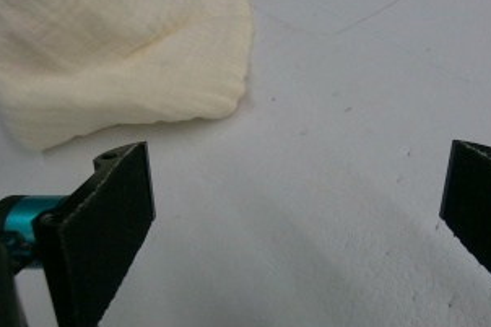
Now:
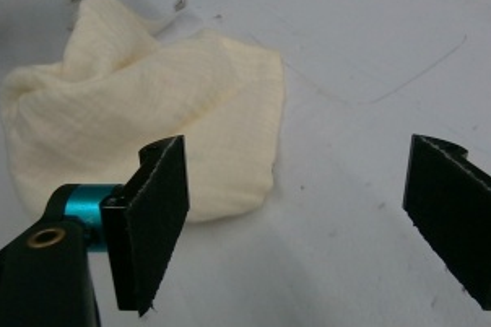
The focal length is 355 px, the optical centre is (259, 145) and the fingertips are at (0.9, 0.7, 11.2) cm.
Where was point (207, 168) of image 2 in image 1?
[181, 72]
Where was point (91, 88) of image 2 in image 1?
out of view
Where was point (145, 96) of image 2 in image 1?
[119, 1]
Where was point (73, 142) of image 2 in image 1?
[48, 34]
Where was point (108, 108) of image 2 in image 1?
[82, 1]
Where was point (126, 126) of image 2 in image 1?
[100, 25]
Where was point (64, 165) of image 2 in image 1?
[37, 61]
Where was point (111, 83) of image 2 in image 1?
out of view
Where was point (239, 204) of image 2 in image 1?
[214, 104]
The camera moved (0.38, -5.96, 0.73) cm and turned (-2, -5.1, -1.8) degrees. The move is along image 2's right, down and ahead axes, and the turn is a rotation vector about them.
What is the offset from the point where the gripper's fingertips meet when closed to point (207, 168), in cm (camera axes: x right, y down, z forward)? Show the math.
Match in image 1: (181, 72)
Lens distortion: small
With the camera's turn undone = (181, 72) rotated by (2, 5.1, 1.8) degrees = (216, 58)
Parallax in y = 58 - 168 = -110 px
Pixels from centre = 58 - 145 = -87 px
Depth = (focal length * move down - pixels from centre * move ahead) / parallax = (355 * (-5.96) - (-87) * 0.73) / (-110) = (-2115.8 - (-63.51)) / (-110) = -2052.29 / (-110) = 18.7 cm
Right of the camera = (x - centre x) * depth / focal length = (207 - 259) * 18.7 / 355 = -2.7 cm
Down from the camera = (y - centre y) * depth / focal length = (168 - 145) * 18.7 / 355 = 1.2 cm
From the fingertips = (right, down, depth) - fingertips = (-2.7, 1.2, 18.7) - (0.9, 0.7, 11.2) = (-3.6, 0.5, 7.5) cm
If I closed now, would that point be between the fingertips? no
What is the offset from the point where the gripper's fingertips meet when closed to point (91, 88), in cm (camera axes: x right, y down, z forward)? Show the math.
Match in image 1: out of view, so can't triangulate
Depth by eye ≈ 15.7 cm
Right of the camera = (x - centre x) * depth / focal length = (91 - 259) * 15.7 / 355 = -7.4 cm
Down from the camera = (y - centre y) * depth / focal length = (88 - 145) * 15.7 / 355 = -2.5 cm
From the fingertips = (right, down, depth) - fingertips = (-7.4, -2.5, 15.7) - (0.9, 0.7, 11.2) = (-8.3, -3.2, 4.5) cm
If I closed now, would that point be between the fingertips? no
